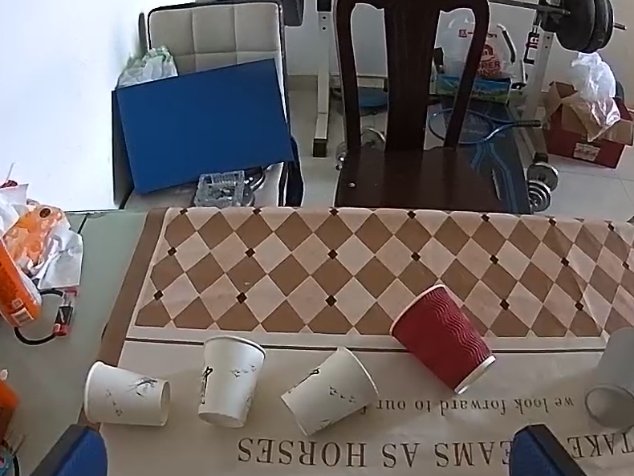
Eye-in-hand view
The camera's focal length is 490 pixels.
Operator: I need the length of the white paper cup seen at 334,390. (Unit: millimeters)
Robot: 93
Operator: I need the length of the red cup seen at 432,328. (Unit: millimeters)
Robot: 119
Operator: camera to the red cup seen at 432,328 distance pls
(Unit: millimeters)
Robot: 564
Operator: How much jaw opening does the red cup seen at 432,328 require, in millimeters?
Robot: 77
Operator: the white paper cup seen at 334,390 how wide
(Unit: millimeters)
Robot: 62
